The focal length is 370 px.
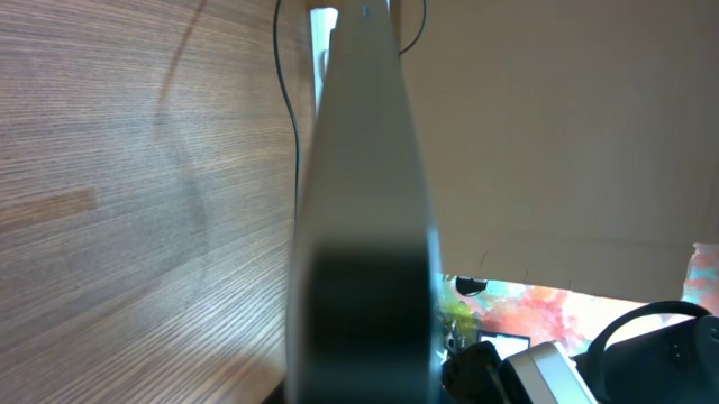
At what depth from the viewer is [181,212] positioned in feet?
1.12

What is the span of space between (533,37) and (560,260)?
1.669ft

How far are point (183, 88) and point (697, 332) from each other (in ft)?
1.32

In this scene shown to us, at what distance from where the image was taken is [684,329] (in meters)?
0.19

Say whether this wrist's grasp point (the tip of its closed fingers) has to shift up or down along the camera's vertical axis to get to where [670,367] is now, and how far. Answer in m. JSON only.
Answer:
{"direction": "down", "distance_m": 0.054}

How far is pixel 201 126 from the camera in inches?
13.91

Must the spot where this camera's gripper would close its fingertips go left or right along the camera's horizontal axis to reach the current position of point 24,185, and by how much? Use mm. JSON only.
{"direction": "left", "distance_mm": 212}

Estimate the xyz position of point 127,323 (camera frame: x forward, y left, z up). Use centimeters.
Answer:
(30.2, 19.5, -10.1)

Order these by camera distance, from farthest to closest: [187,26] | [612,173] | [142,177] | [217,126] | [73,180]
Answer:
[612,173] → [217,126] → [187,26] → [142,177] → [73,180]

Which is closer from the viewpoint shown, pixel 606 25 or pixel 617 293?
pixel 606 25

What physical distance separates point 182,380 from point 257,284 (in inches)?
5.18

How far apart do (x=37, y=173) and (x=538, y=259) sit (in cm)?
92.3

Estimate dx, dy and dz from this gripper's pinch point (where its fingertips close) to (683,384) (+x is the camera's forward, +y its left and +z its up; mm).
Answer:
(91, -167, -60)

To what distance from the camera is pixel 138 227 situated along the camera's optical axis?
0.30 metres

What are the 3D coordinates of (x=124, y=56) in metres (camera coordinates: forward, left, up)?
(0.278, 0.183, 0.113)

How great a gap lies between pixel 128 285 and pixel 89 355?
5.6 centimetres

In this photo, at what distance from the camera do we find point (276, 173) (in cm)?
47.1

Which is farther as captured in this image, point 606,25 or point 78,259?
point 606,25

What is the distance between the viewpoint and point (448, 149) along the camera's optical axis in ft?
2.90

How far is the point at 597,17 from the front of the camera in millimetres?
706

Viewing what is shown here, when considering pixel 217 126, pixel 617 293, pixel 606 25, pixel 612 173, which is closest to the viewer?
pixel 217 126

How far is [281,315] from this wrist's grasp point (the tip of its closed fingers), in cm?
45.1

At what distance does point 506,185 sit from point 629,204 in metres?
0.25

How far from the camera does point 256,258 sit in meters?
0.45

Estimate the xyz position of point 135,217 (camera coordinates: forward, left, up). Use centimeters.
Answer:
(29.9, 18.6, -1.2)

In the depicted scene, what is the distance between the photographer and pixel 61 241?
0.823 feet

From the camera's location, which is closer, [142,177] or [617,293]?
[142,177]
